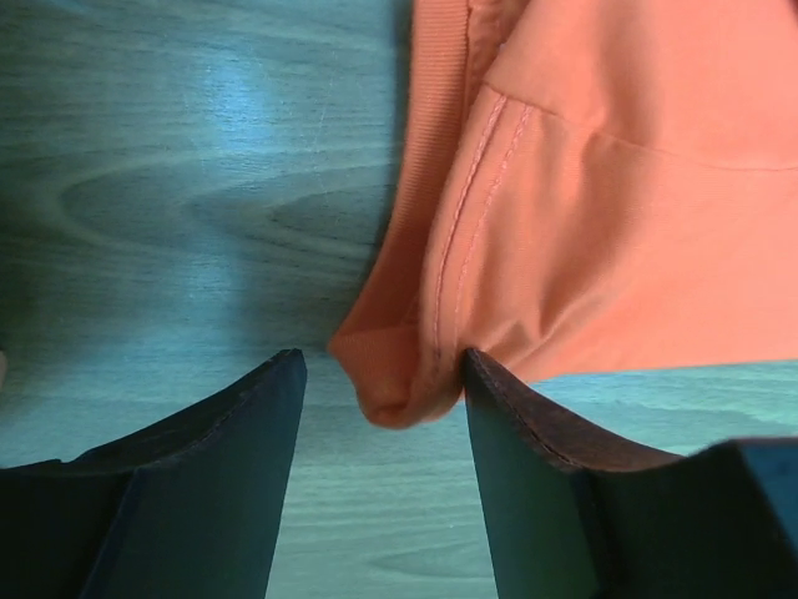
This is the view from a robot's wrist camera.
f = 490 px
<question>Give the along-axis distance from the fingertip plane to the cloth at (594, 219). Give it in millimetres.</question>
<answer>38 mm</answer>
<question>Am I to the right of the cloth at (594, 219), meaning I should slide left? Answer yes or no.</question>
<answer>No</answer>
